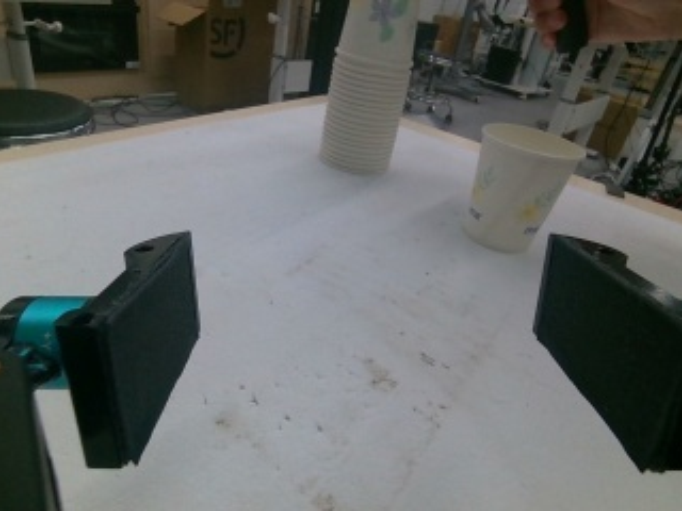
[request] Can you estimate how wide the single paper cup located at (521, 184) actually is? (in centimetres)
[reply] Best guess: 5.7cm.
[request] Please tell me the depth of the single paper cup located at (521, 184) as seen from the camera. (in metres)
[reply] Around 0.321m.
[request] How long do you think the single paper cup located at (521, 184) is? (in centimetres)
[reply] I'd guess 9.5cm.
